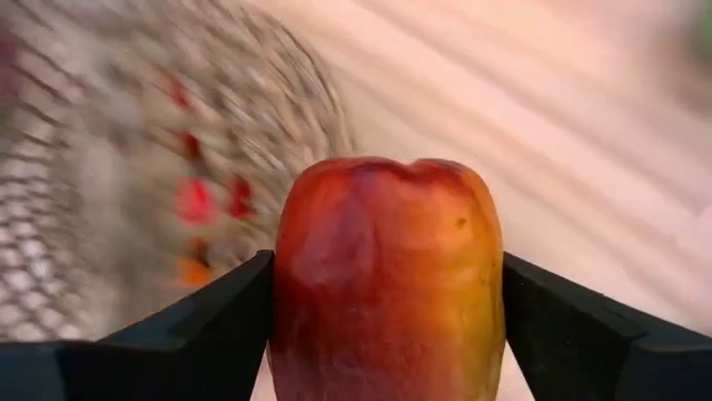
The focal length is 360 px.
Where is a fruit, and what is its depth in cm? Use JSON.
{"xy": [389, 334], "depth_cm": 8.2}
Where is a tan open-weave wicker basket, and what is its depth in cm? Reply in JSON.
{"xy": [95, 235], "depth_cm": 35.7}
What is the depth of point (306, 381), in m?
0.088
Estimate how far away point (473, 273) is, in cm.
8.5
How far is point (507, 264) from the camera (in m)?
0.096
